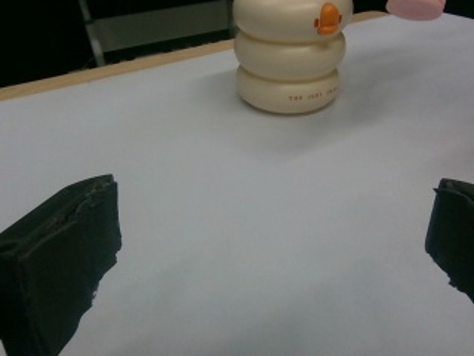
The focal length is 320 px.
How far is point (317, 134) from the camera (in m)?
0.278
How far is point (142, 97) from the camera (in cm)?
34.0
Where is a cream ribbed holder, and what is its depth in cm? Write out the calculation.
Position in the image: (292, 57)
Edges: (237, 57), (342, 57)
Span in the image = 342 - 237 = 105 px
True span ≈ 9.2 cm
Depth = focal length * true span / span in the image = 320 * 9.2 / 105 = 28.0 cm
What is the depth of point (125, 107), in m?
0.322
